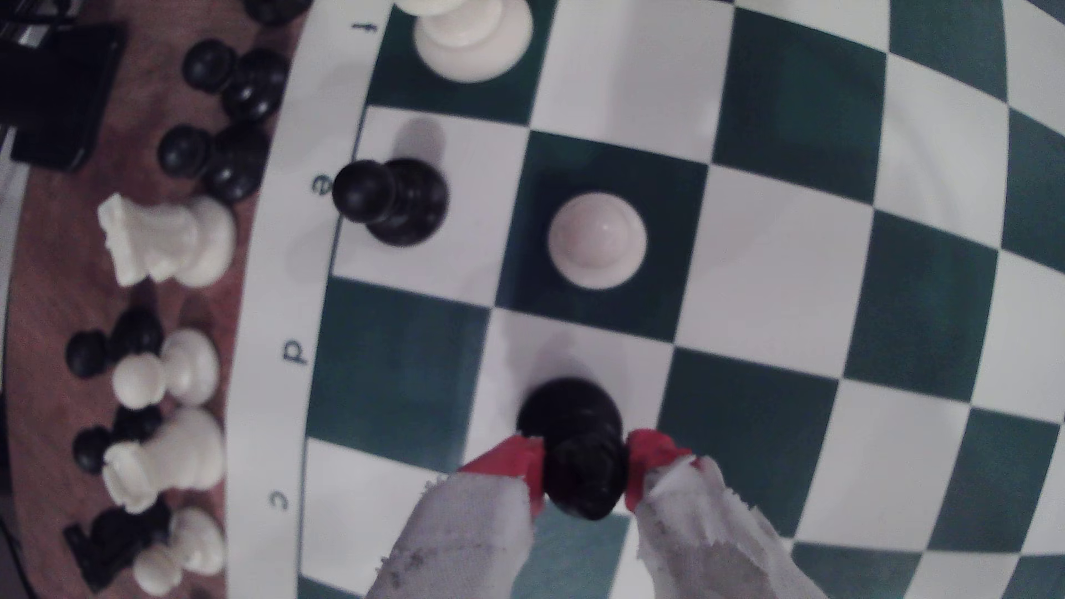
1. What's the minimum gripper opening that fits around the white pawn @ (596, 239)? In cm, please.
1.9 cm.
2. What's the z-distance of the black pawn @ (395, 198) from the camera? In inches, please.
4.5 in.
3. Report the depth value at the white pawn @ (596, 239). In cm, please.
12.8 cm.
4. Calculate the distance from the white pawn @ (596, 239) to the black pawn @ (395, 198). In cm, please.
3.8 cm.
